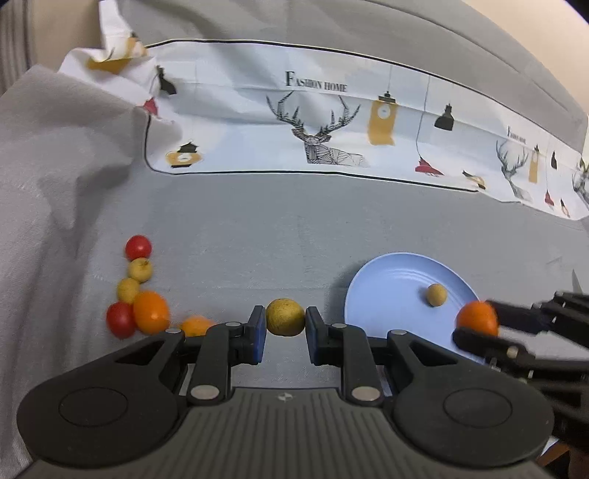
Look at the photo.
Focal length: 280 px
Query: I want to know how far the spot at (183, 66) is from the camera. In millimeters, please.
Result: 368 millimeters
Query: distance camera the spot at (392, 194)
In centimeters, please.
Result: 43.8 centimeters
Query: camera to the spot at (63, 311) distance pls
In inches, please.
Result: 7.1 inches
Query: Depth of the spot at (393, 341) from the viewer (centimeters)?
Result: 8.5 centimeters
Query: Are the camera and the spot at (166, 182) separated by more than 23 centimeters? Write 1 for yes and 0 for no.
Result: 1
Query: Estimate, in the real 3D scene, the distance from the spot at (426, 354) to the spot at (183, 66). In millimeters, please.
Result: 506 millimeters
